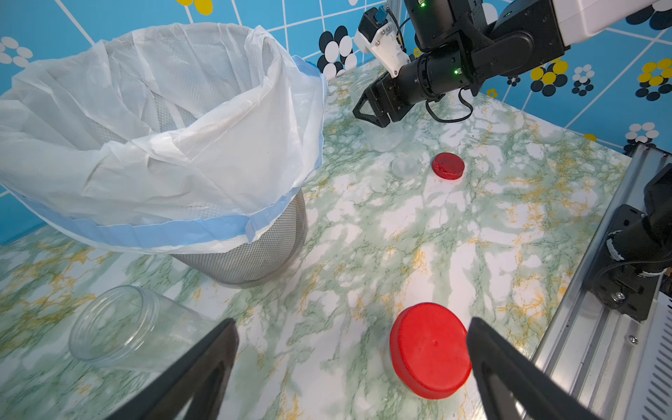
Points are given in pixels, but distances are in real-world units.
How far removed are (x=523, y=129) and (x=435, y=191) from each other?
30.9cm

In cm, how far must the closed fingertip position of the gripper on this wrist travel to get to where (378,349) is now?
26.5

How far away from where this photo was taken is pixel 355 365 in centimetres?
30.6

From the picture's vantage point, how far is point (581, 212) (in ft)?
1.408

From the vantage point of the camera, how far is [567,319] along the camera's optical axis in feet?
1.087

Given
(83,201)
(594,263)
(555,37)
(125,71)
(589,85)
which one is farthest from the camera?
(589,85)

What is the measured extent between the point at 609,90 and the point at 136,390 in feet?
3.279

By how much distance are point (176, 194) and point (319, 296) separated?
249 mm

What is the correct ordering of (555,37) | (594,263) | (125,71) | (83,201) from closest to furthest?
(83,201)
(555,37)
(125,71)
(594,263)

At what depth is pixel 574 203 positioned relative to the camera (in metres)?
0.442

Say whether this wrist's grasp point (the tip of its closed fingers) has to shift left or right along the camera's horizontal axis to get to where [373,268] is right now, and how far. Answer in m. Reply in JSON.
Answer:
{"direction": "right", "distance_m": 0.042}

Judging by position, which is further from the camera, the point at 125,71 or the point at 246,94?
the point at 125,71

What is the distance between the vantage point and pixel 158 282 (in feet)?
1.238

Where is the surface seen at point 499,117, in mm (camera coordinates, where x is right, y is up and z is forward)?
(388, 192, 602)

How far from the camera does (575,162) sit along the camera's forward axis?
502mm

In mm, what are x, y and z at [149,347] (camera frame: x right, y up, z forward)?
(-163, -116, 193)

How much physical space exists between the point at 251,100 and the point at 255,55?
11.8 cm

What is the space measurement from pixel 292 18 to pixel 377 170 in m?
0.443

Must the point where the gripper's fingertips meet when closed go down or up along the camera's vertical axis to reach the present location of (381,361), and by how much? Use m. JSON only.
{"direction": "down", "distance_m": 0.151}

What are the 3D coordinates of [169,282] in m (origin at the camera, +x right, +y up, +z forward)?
(-0.287, -0.129, 0.377)

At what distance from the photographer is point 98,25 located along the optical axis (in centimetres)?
39.9

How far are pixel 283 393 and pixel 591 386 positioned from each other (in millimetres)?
378

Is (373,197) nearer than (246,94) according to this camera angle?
No

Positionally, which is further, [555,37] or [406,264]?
[406,264]

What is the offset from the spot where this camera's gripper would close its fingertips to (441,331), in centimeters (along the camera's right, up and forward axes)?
(8.4, -6.3, 11.5)

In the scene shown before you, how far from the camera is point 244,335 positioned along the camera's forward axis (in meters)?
0.330

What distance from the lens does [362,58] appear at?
83.9 centimetres
